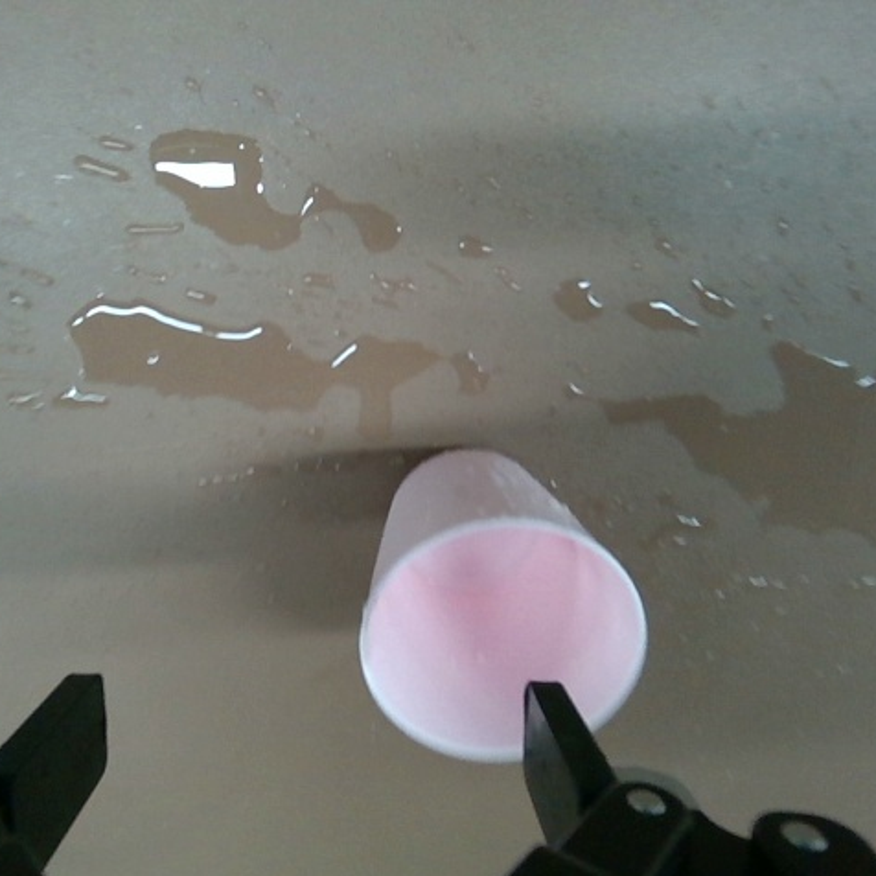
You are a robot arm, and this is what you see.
[request] fingers to the puddle @ column 847, row 459 how far
A rough figure will do.
[reply] My estimate: 0.23 m.
